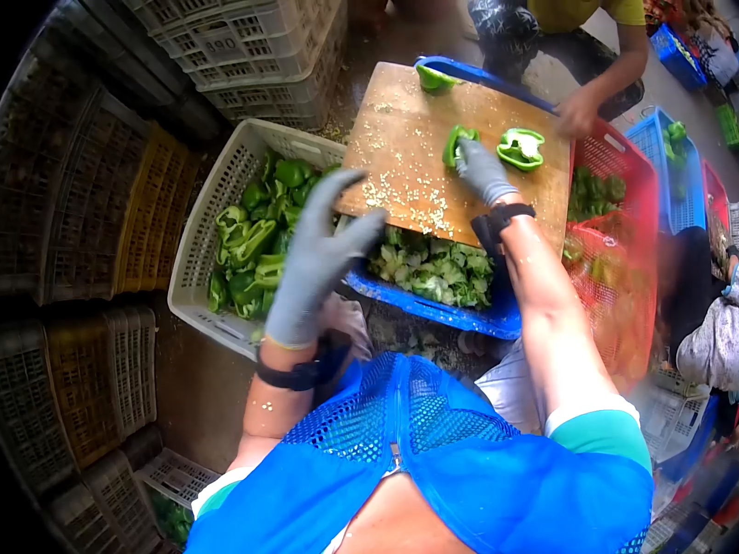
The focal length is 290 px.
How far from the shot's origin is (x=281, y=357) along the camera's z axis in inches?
10.18

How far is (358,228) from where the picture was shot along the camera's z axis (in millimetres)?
242

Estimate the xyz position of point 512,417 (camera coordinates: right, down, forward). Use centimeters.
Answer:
(22.9, 23.5, 38.3)

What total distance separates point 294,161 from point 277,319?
50.8cm

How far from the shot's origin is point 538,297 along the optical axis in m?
0.285

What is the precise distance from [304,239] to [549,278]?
270 mm

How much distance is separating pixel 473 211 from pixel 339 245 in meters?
0.349

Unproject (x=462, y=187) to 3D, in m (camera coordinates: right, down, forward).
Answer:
(0.172, -0.168, 0.491)

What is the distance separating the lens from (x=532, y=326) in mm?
283

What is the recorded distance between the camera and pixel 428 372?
416mm

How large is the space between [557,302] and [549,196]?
1.077ft

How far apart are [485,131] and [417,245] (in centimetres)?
31.0

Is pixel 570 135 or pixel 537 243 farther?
pixel 570 135

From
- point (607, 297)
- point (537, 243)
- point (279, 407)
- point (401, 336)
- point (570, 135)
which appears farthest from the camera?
point (401, 336)

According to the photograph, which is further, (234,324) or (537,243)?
(234,324)

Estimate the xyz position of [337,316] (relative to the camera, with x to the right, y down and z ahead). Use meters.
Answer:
(-0.041, 0.051, 0.366)

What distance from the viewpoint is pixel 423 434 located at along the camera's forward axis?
246 millimetres

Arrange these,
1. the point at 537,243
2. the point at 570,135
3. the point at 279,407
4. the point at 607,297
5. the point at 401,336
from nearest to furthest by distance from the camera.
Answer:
the point at 279,407
the point at 537,243
the point at 607,297
the point at 570,135
the point at 401,336

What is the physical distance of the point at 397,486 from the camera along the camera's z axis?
7.48 inches

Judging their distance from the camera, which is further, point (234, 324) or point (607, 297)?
point (234, 324)

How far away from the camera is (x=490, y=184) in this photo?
0.370m

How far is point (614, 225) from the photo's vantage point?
0.576 metres

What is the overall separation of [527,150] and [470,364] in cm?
61.8
